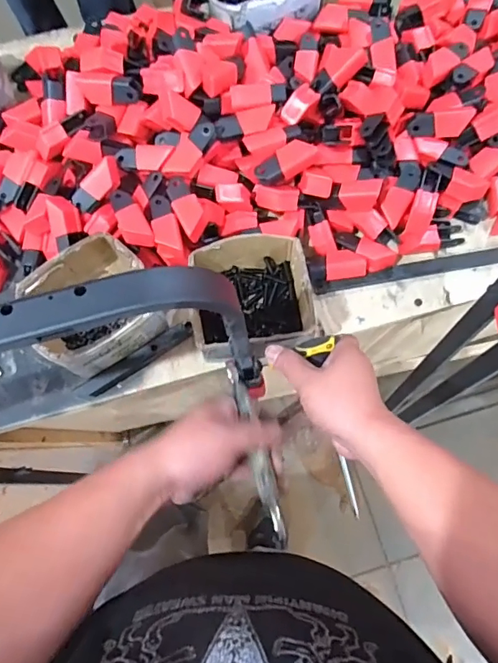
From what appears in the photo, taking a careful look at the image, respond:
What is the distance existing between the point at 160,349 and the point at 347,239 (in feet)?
0.997

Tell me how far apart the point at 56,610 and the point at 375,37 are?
0.814 m

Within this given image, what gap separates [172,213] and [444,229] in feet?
1.268

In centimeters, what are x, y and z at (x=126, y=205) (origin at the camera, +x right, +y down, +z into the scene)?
(-16.1, -16.5, 61.4)

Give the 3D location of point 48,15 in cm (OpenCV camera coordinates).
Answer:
(-63.5, -100.2, 148.9)

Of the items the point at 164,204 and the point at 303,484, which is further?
the point at 303,484

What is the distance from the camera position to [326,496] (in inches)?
52.00

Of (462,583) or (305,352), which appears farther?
(305,352)

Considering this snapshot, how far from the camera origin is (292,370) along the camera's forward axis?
466 millimetres

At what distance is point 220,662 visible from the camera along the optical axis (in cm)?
26.5

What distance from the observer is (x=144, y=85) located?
632 millimetres

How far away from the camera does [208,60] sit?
638mm

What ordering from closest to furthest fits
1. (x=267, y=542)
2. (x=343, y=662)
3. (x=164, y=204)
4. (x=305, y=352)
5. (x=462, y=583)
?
(x=343, y=662)
(x=462, y=583)
(x=305, y=352)
(x=164, y=204)
(x=267, y=542)

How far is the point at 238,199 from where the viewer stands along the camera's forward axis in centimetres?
64.0

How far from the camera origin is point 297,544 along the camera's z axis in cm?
131.9

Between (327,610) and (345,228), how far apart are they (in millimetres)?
496

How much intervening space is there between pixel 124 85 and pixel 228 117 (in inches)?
5.71

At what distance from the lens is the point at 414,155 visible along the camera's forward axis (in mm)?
677

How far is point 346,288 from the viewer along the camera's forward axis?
66.3 centimetres

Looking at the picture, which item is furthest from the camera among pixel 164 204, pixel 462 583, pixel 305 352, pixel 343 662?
pixel 164 204

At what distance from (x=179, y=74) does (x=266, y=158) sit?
160 millimetres

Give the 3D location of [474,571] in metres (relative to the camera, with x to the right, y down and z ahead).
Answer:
(0.153, 0.163, 0.318)

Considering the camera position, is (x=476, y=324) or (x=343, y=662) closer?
(x=343, y=662)
